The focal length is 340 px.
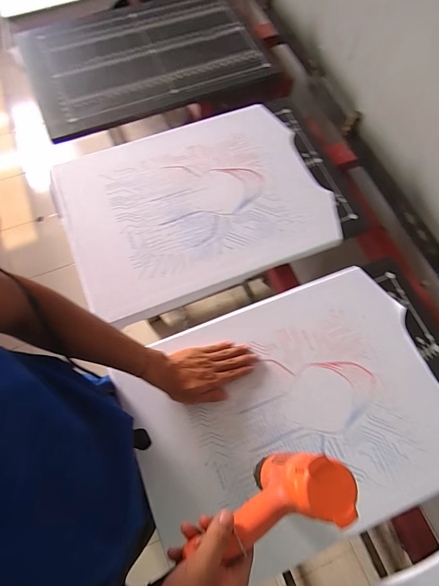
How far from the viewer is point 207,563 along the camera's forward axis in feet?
0.964

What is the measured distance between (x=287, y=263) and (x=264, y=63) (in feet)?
1.991

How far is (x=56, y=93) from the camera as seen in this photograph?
2.893ft

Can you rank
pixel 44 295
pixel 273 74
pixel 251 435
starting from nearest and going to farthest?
pixel 44 295 → pixel 251 435 → pixel 273 74

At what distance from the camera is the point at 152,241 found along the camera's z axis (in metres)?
0.706

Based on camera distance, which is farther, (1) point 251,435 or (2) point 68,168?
(2) point 68,168

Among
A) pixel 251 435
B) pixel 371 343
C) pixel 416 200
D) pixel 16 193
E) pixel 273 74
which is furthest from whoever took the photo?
pixel 16 193

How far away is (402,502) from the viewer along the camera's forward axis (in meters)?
0.525

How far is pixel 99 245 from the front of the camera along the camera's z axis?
70.3 cm

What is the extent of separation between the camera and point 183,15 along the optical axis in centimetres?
105.9

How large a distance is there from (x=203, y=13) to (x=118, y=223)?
780 mm

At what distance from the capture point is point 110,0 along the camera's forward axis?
1.073m

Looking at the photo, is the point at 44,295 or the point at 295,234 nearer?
the point at 44,295

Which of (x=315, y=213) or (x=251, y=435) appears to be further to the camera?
(x=315, y=213)

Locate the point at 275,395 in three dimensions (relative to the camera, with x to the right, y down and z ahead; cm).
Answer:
(9.9, 18.3, 58.8)

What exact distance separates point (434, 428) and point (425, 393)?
5.9 centimetres

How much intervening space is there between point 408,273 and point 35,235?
6.087ft

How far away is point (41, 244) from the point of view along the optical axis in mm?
1841

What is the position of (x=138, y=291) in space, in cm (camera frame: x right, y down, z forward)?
(-15.8, -0.2, 65.2)

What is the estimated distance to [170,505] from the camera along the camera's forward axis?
1.695 ft

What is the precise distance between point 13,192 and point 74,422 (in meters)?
1.975

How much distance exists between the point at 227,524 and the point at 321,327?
40.4cm

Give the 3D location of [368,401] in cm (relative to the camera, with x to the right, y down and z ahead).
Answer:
(26.2, 19.3, 59.0)
